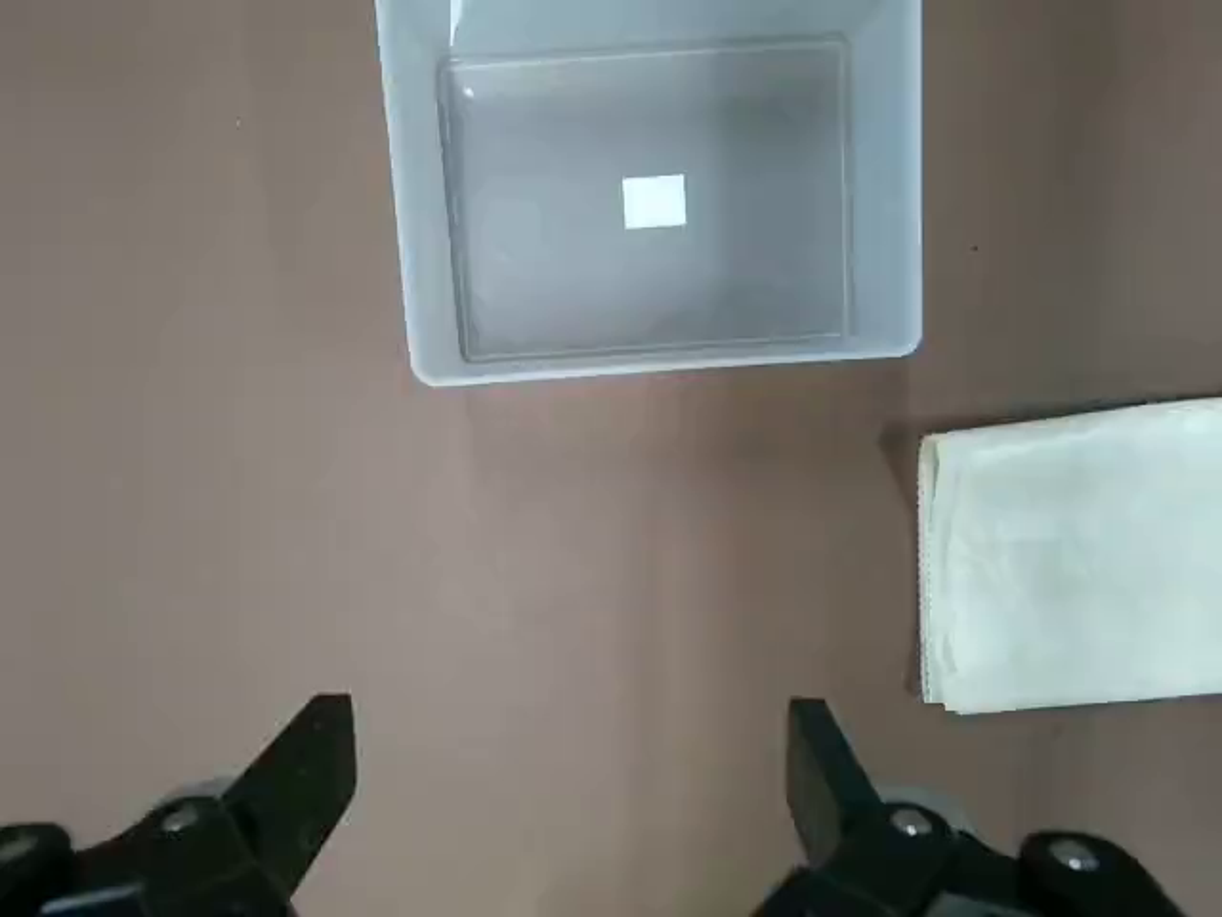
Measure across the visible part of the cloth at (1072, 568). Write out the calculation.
Physical size ≈ 22.7 cm
Opposite edges: (1069, 418), (1075, 704)
Size in pixels = √((1075 - 1069)² + (704 - 418)²) = 286 px
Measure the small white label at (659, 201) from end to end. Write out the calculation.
Physical size ≈ 4.5 cm
Opposite edges: (623, 204), (684, 200)
Size in pixels = √((684 - 623)² + (204 - 200)²) = 61 px
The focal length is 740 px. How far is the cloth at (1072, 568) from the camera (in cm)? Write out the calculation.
Depth = focal length · physical size / size in pixels = 740 · 22.7 / 286 = 58.7 cm
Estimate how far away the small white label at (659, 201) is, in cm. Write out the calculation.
Depth = focal length · physical size / size in pixels = 740 · 4.5 / 61 = 54.6 cm
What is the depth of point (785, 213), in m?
0.55
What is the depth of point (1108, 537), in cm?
56.3
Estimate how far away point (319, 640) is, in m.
0.59
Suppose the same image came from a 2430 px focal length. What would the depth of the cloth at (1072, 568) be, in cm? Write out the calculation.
Depth = focal length · physical size / size in pixels = 2430 · 22.7 / 286 = 192.9 cm
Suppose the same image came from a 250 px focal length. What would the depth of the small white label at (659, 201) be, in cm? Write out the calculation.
Depth = focal length · physical size / size in pixels = 250 · 4.5 / 61 = 18.4 cm
